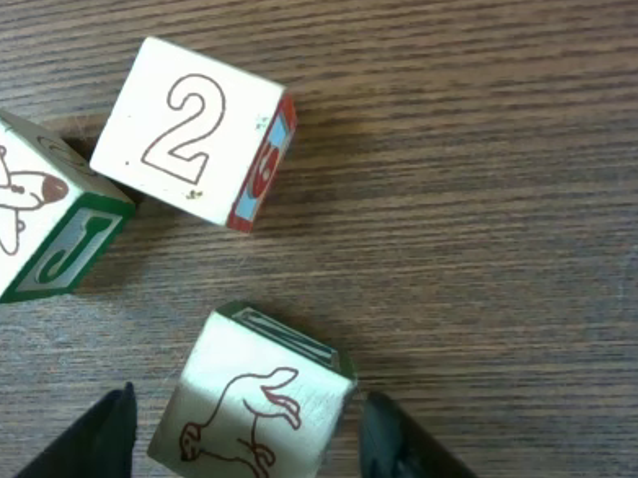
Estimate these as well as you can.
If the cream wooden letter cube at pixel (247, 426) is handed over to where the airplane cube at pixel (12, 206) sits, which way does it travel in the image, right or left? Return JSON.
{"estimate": "left"}
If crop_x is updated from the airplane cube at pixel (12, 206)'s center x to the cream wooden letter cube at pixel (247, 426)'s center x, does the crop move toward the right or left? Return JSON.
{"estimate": "right"}
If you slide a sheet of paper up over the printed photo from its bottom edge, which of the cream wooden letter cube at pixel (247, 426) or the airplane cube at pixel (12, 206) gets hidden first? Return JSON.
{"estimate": "the cream wooden letter cube"}
